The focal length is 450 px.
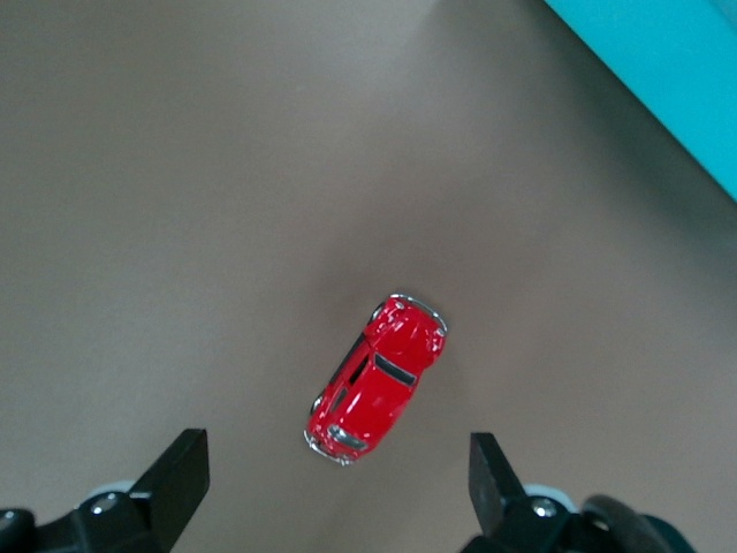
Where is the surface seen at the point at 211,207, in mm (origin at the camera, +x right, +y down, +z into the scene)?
(-95, -42, 265)

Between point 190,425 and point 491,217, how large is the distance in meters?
0.230

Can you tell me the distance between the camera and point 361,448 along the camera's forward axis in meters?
0.264

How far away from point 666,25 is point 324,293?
0.234 m

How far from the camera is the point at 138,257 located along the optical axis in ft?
0.861

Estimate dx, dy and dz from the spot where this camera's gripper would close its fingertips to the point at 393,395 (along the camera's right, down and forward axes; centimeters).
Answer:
(2.3, 0.8, 9.3)

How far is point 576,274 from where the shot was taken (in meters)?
0.296

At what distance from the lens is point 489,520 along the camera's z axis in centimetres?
12.1

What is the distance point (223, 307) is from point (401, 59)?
0.608ft

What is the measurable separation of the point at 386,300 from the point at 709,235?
0.231m

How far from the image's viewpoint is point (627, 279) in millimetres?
301

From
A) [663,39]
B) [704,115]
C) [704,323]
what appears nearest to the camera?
[663,39]

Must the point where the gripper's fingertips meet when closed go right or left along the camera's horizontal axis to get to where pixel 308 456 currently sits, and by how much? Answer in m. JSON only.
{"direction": "left", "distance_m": 0.030}

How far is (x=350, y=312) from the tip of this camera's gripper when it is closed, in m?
0.124

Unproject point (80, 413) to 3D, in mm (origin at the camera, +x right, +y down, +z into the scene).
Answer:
(-176, 81, 267)

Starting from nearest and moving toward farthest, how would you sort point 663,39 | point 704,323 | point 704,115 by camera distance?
point 663,39
point 704,115
point 704,323

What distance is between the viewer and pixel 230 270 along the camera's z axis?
0.269 metres

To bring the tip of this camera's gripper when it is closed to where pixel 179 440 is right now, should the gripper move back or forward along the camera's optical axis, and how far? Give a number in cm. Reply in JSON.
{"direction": "back", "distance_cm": 2.6}

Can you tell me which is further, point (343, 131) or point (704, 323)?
point (704, 323)

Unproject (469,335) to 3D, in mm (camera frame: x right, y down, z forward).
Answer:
(64, 38, 292)

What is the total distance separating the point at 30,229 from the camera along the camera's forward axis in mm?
254

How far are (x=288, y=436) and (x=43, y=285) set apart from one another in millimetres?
171

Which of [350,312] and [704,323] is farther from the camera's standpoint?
[704,323]

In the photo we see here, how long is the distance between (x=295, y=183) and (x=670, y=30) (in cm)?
21.6

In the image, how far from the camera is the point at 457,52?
0.897 feet

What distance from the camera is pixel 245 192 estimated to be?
0.874 feet
